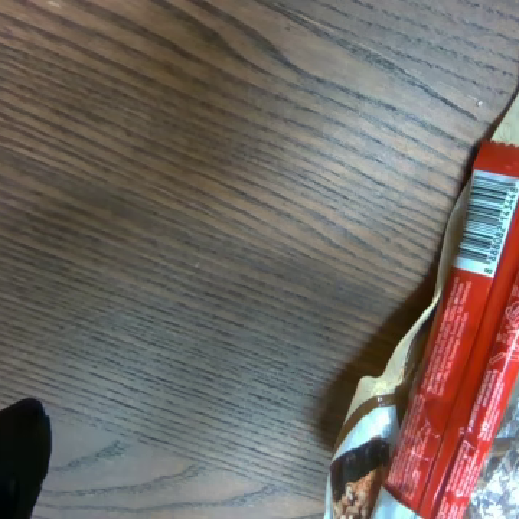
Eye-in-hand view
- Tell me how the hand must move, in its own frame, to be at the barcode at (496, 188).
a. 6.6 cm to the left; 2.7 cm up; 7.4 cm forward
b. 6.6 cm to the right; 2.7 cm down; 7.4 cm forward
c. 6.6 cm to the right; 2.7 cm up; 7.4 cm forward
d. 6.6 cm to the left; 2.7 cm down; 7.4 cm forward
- c
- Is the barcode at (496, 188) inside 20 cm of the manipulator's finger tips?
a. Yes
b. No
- a
